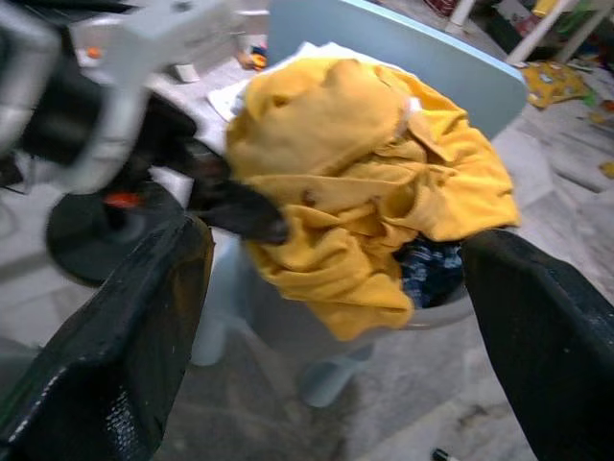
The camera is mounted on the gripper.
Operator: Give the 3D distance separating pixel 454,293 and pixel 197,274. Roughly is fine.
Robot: As the crow flies, pixel 454,293 to pixel 197,274 is 14 in.
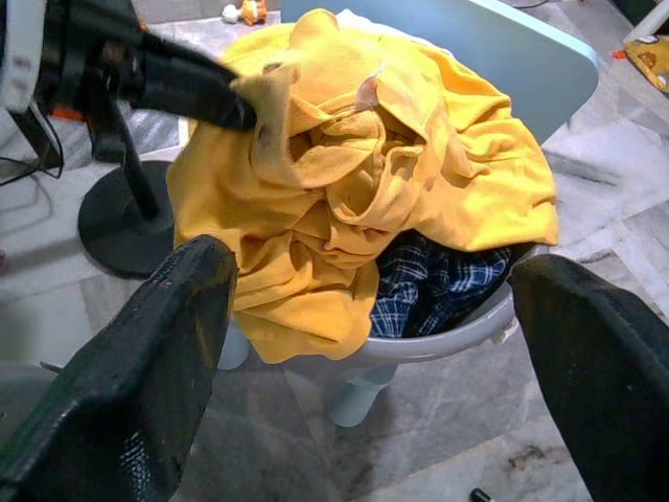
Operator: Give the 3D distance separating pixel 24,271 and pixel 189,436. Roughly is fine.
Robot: As the crow flies, pixel 24,271 to pixel 189,436 is 40 in.
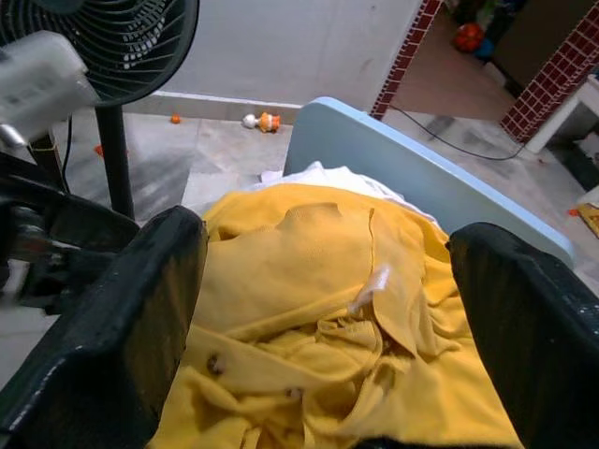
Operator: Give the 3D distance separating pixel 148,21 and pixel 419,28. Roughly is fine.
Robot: As the crow flies, pixel 148,21 to pixel 419,28 is 45 in.
